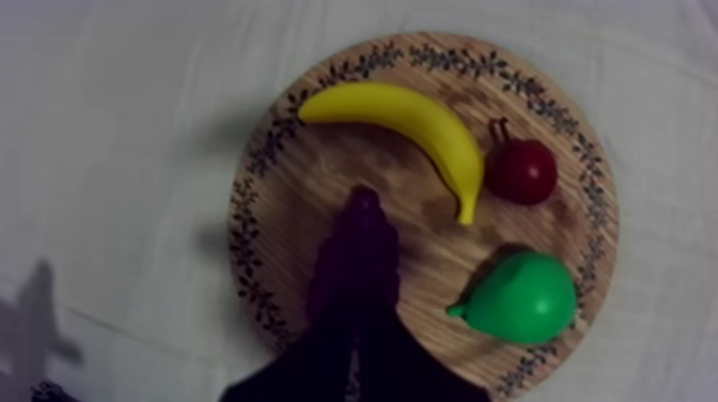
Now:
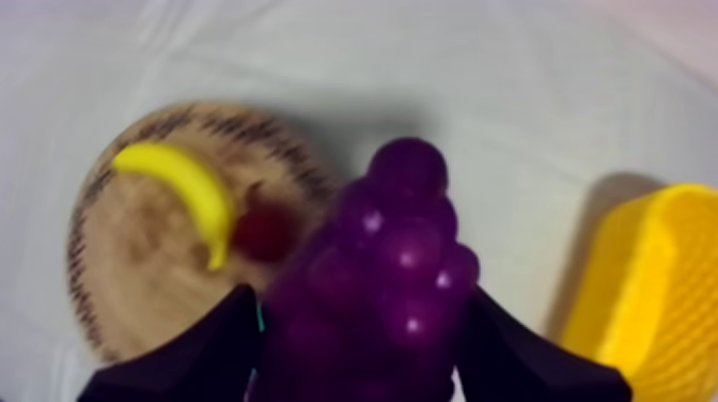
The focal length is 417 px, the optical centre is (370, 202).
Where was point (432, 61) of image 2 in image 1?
out of view
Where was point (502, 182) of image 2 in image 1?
out of view
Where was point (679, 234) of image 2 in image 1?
out of view
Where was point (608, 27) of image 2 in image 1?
out of view
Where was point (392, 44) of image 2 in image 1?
out of view
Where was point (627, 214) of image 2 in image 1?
out of view
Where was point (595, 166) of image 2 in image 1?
out of view
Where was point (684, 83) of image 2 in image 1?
out of view
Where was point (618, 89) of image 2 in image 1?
out of view
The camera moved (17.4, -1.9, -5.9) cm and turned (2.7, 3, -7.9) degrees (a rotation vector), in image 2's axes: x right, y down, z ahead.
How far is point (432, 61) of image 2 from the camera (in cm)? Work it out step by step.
Same point in image 1: out of view, so can't triangulate
Estimated depth: about 31.4 cm
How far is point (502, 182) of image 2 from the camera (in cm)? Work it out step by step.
Same point in image 1: out of view, so can't triangulate
Estimated depth: about 31.6 cm
